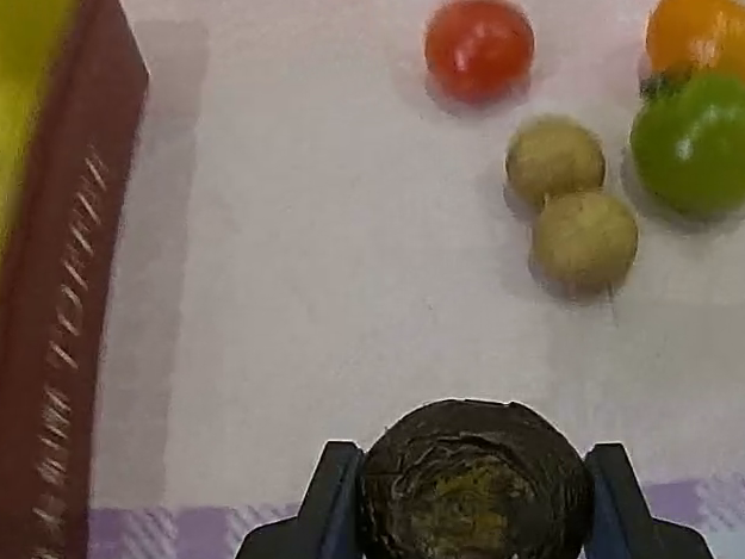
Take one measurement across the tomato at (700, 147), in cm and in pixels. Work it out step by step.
True span ~ 3.6 cm
Edges: (700, 72), (700, 216)
Span in the image = 216 - 72 = 144 px
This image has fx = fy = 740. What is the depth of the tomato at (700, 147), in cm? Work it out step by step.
Distance from the camera = focal length * true span / span in the image = 740 * 3.6 / 144 = 18.5 cm
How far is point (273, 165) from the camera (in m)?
0.197
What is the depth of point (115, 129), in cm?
18.3
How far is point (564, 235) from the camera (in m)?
0.164
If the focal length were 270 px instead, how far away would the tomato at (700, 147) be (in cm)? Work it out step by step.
Distance from the camera = focal length * true span / span in the image = 270 * 3.6 / 144 = 6.8 cm
